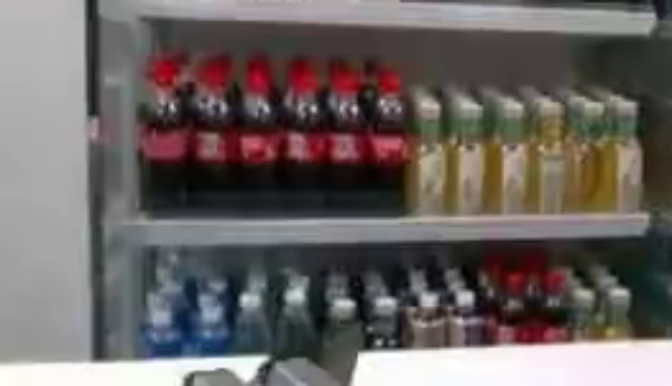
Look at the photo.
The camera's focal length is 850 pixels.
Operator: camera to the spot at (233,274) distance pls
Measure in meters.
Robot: Approximately 1.60 meters.
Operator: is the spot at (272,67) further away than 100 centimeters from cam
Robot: Yep.
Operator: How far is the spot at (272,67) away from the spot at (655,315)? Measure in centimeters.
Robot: Approximately 85 centimeters.
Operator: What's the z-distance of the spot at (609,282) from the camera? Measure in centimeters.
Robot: Approximately 153 centimeters.
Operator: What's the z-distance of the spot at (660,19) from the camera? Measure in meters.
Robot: Approximately 1.39 meters.
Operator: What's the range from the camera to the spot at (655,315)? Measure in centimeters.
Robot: Approximately 146 centimeters.
